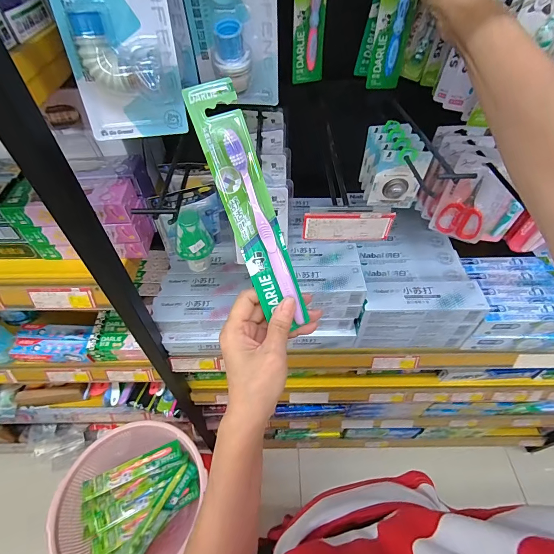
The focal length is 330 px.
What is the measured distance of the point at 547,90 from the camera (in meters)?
0.248

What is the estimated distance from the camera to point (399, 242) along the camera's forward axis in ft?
2.225

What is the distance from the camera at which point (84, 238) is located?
392mm

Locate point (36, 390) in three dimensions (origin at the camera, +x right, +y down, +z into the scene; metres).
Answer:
(-0.648, 0.306, 0.893)

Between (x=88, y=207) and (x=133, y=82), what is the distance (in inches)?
5.73

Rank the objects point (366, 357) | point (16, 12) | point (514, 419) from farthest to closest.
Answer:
point (514, 419)
point (366, 357)
point (16, 12)

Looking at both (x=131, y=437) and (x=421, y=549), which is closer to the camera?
(x=421, y=549)

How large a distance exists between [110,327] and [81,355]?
0.075 metres

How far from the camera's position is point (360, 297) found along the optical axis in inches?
21.65

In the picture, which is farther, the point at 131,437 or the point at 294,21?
the point at 131,437

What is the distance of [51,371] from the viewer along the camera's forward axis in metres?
0.702

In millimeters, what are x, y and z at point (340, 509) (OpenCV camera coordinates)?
(73, 269, 383)

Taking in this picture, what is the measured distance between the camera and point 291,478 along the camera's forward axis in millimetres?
1256

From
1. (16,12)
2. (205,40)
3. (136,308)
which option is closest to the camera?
(16,12)

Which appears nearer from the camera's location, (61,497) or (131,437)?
(61,497)

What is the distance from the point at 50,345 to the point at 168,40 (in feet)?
2.071

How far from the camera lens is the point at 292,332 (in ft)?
1.103

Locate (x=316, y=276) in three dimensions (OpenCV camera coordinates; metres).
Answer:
(0.065, 0.000, 0.550)

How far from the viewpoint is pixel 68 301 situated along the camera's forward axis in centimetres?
49.1

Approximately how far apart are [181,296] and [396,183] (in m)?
0.424

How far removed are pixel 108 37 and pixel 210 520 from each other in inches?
17.61

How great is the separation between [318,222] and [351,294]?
0.238 meters

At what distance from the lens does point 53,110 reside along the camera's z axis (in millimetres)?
449
